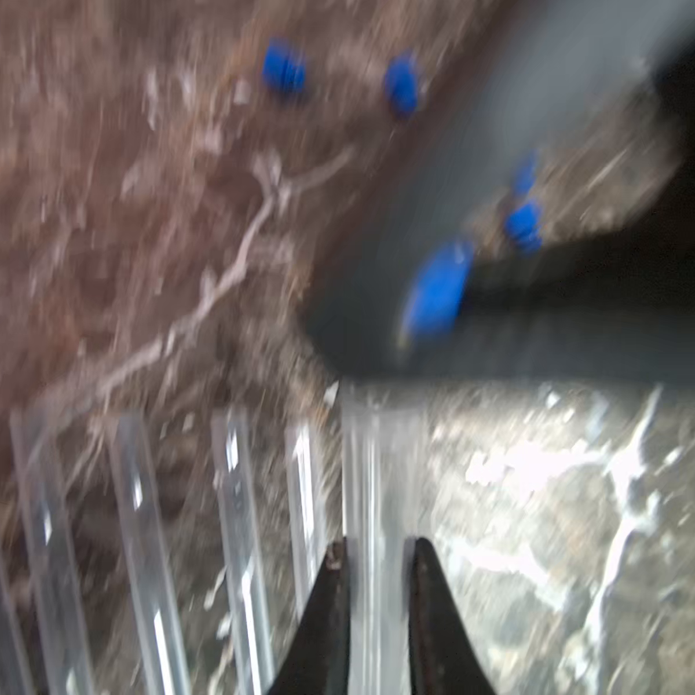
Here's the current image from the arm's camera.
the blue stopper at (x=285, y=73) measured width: 2.3 cm
